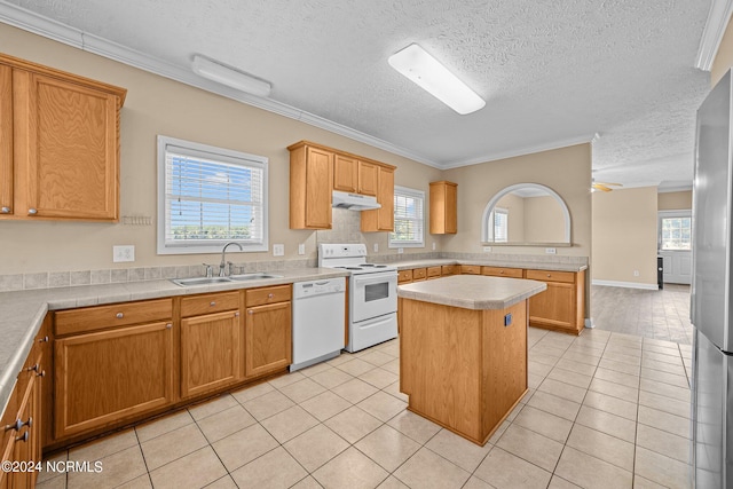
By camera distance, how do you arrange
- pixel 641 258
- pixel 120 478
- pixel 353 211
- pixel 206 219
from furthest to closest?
pixel 641 258
pixel 353 211
pixel 206 219
pixel 120 478

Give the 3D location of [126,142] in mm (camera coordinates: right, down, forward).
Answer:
(-1903, -808, 2451)

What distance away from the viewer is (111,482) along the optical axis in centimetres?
161

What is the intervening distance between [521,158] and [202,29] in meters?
4.62

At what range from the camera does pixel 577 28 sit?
85.7 inches

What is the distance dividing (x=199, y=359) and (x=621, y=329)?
207 inches

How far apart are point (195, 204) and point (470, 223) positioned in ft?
14.6

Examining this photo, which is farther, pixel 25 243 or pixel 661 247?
pixel 661 247

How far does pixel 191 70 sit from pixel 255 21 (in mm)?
943

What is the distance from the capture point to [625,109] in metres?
3.46

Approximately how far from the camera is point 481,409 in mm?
1906

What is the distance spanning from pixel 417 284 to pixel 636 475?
1588 millimetres

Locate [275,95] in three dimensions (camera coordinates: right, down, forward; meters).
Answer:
(-0.94, -1.53, 3.19)

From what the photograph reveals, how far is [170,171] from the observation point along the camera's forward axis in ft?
8.89

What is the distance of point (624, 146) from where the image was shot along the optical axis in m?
4.75

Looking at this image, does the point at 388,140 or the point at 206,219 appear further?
the point at 388,140

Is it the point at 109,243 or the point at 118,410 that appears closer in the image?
the point at 118,410

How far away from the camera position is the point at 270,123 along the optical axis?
3.36m

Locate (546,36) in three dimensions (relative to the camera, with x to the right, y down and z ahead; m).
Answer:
(1.32, -1.53, 2.26)

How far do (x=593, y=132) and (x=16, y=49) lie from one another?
19.0 feet

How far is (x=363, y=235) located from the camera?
177 inches

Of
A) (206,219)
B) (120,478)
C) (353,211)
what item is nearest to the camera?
(120,478)

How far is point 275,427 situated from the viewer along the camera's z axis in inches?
82.4
